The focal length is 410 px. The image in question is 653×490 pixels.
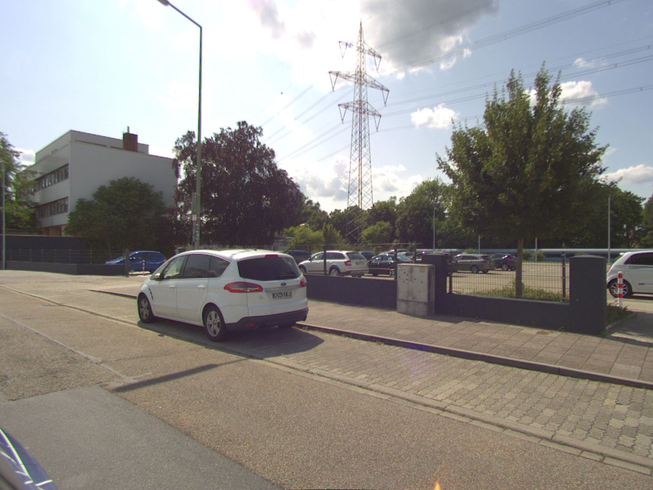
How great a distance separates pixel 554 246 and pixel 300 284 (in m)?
74.2

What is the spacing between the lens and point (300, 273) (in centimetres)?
785

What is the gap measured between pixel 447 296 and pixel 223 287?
4.63 m

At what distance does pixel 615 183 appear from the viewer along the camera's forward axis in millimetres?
9720

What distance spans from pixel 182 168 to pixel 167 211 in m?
5.39

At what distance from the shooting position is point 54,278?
23.2 meters

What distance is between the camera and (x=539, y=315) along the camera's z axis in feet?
23.6

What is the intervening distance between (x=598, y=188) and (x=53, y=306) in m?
15.0

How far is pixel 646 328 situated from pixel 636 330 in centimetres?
23

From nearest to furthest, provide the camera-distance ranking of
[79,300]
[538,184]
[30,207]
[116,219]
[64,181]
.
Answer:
[538,184] → [79,300] → [116,219] → [64,181] → [30,207]

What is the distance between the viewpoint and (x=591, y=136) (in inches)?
358

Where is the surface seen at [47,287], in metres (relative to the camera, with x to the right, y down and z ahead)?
(-12.71, 1.87, 18.83)

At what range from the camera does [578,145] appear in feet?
31.6

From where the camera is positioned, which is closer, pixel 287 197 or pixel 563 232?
pixel 563 232

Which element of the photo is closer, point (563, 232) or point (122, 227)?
point (563, 232)

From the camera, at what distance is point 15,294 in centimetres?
1563

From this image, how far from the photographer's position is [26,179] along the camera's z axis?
164ft

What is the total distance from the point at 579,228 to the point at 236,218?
110ft

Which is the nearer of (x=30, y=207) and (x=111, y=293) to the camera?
(x=111, y=293)

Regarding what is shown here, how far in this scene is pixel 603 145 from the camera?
32.0ft

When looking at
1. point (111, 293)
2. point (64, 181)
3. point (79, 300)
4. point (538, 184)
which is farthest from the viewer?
point (64, 181)

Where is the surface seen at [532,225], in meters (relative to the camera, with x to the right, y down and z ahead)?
(5.00, -0.46, 9.77)

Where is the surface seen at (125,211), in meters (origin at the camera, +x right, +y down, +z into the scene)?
(-20.45, -3.31, 41.85)
